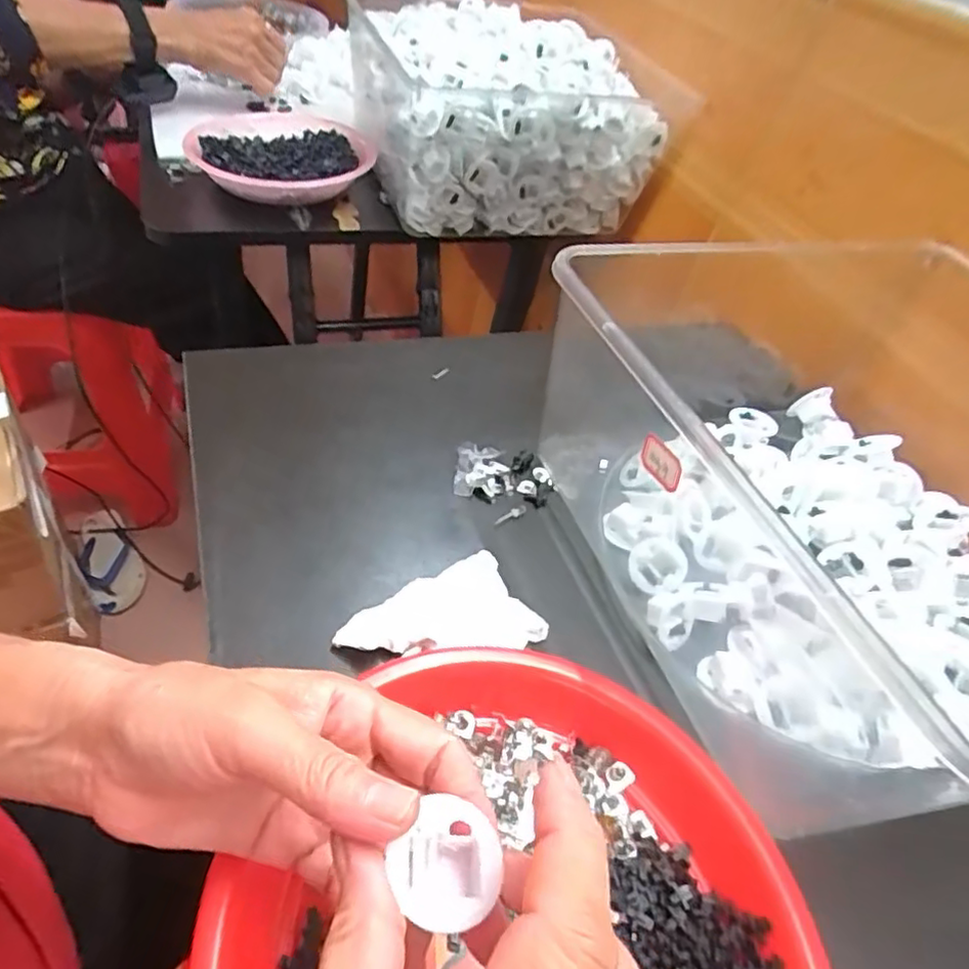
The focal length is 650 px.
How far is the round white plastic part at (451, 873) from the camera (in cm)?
18.1
